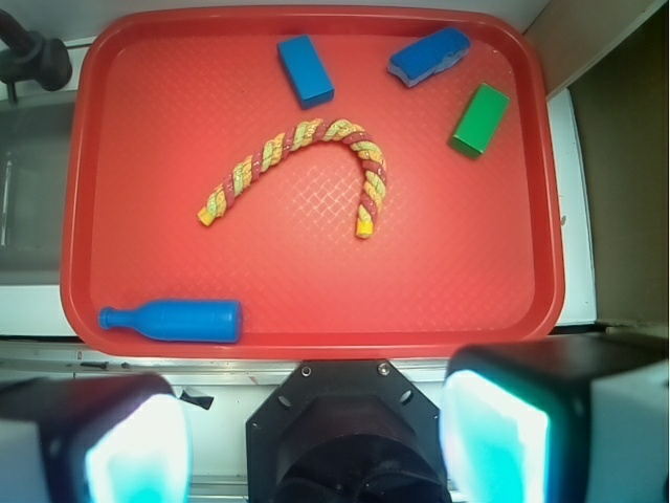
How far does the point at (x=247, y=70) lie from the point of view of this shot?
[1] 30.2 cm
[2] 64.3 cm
1

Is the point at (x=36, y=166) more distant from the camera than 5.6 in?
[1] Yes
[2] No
1

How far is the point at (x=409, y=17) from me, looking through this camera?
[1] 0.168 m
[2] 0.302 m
2

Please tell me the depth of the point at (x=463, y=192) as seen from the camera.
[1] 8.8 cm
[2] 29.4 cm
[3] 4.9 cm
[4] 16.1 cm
2

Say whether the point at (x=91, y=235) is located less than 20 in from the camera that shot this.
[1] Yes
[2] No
1

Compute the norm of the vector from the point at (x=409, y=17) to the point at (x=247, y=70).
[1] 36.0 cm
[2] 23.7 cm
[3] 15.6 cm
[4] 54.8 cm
3

